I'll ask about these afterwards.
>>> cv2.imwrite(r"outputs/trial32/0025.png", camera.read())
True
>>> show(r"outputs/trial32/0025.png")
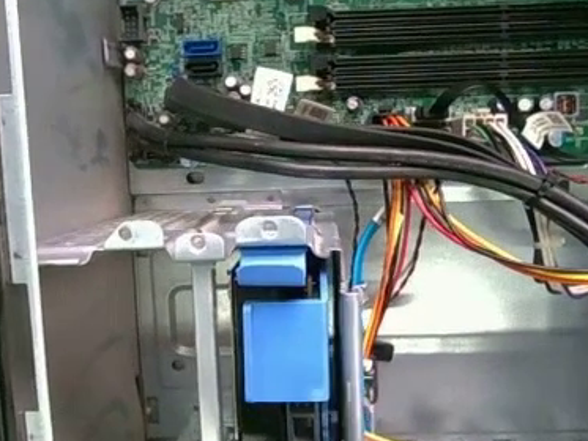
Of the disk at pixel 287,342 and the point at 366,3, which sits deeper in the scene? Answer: point at 366,3
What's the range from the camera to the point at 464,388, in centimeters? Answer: 31.6
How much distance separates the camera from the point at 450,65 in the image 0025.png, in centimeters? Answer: 27.8
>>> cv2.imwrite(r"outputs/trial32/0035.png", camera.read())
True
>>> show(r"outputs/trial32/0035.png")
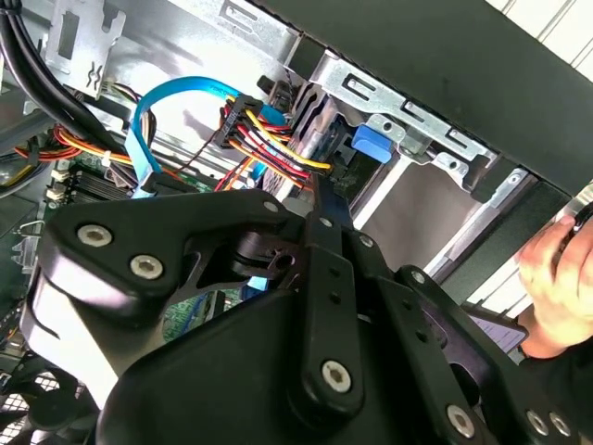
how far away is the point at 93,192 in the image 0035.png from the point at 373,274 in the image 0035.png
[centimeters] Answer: 28.3
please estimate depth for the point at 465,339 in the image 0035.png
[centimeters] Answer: 10.0
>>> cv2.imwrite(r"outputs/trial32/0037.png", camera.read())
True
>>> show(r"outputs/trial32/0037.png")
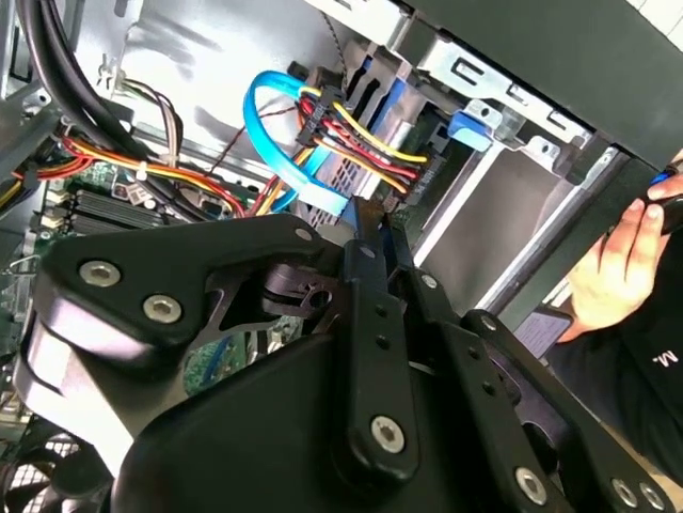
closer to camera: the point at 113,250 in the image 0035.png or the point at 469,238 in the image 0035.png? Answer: point at 113,250 in the image 0035.png
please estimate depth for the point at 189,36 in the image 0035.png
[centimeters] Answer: 26.9
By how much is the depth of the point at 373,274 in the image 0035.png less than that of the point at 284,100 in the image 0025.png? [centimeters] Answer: 11.1
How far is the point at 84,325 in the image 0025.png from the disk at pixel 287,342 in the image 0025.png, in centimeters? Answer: 11.6
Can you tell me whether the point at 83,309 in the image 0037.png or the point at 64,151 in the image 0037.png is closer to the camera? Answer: point at 83,309 in the image 0037.png
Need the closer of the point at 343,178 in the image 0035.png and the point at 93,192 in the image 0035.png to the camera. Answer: point at 343,178 in the image 0035.png
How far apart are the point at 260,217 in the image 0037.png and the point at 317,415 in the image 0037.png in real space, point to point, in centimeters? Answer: 5.6
